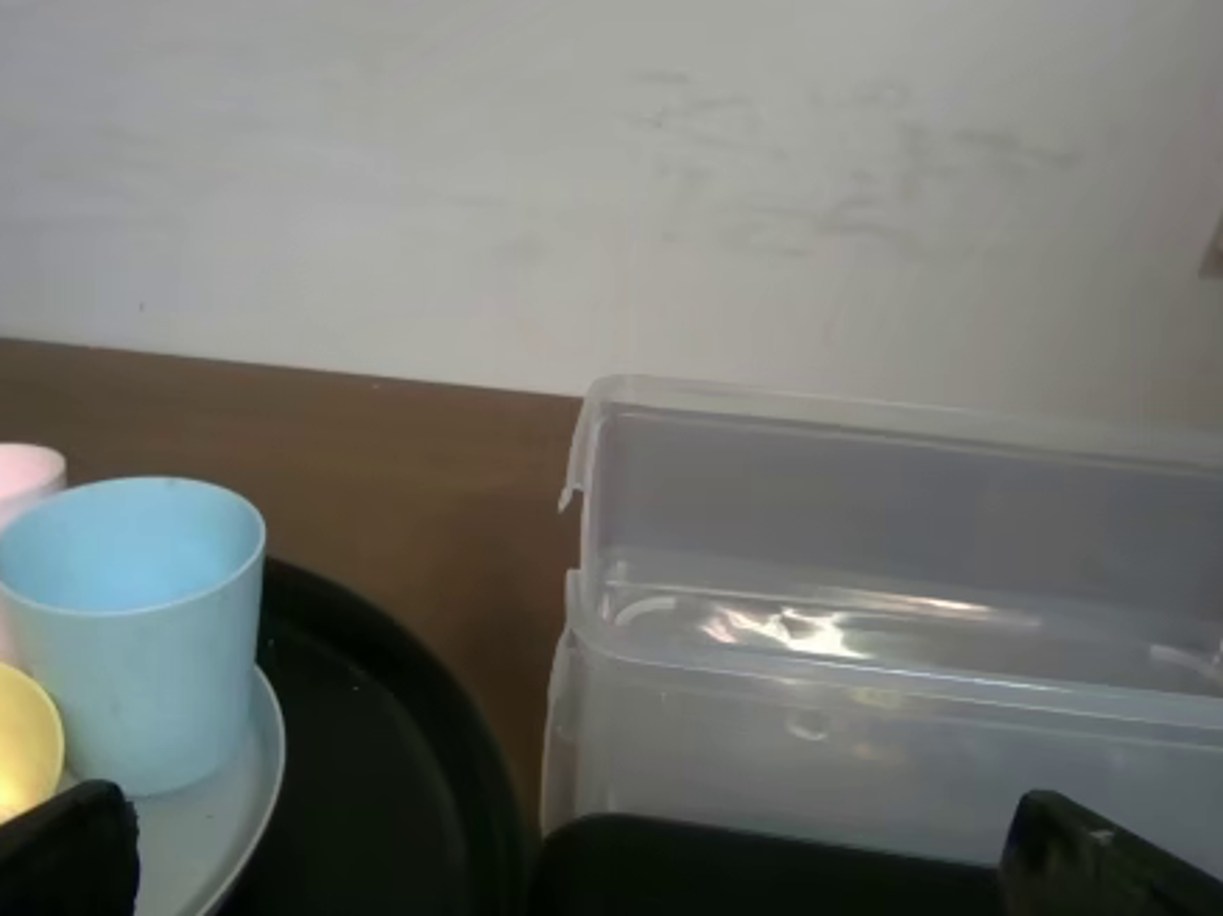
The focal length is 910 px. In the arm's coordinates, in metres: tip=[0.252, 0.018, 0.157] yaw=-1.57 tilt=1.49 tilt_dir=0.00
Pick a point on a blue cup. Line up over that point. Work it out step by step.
Blue cup: at (129, 559)
Going straight down, the gripper lands: below the picture
Gap right in the picture ~ -0.138 m
Gap up in the picture ~ 0.182 m
Picture right, in the arm's axes = (cos(yaw), sin(yaw)) = (cos(-1.57), sin(-1.57)) = (0.001, -1.000)
Picture up, in the arm's axes = (-sin(yaw), cos(yaw)) = (1.000, 0.001)
Move = gap right * picture right + gap up * picture up = -0.138 * (0.001, -1.000) + 0.182 * (1.000, 0.001) = (0.182, 0.138) m
Goal = tip + move = (0.252, 0.018) + (0.182, 0.138) = (0.434, 0.156) m
Length of the move = sqrt(0.182**2 + 0.138**2) = 0.228 m
Lined up before moving (within 0.02 m)? 0.228 >= 0.02, so no
